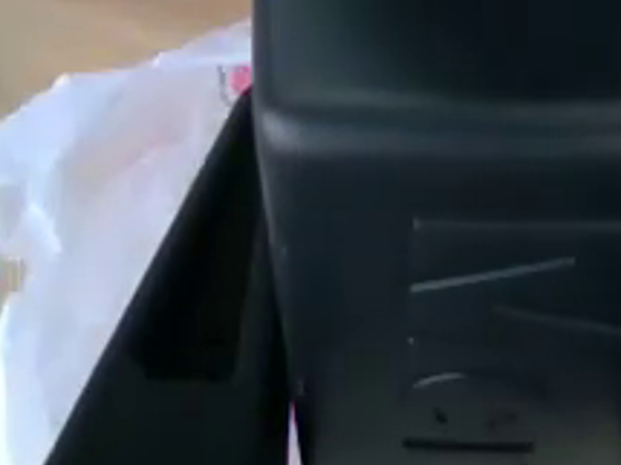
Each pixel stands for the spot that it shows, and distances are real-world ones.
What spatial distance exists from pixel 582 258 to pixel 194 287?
38 millimetres

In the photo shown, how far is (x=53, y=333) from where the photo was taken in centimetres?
24.4

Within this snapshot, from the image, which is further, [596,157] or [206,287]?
[206,287]

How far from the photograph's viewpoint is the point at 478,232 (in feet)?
0.203

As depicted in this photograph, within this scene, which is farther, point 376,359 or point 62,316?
point 62,316

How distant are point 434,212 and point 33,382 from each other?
18.3cm

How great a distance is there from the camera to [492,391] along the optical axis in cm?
7.9

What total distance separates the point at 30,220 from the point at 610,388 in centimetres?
20.9

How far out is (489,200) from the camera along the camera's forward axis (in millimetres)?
59

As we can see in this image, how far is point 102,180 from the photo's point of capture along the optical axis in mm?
280

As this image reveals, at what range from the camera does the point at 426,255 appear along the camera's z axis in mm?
64

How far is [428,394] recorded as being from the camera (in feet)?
0.262

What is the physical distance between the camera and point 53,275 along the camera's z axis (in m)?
0.257

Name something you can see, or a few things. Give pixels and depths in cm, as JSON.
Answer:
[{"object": "bag", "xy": [47, 333], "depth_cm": 24.2}, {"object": "bottle", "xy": [521, 189], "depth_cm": 5.8}]

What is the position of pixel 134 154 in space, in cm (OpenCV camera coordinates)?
(-5.2, -2.4, 28.9)

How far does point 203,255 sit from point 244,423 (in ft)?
0.065

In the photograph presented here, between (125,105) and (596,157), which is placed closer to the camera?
(596,157)

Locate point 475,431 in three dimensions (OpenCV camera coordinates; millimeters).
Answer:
(15, 17, 85)
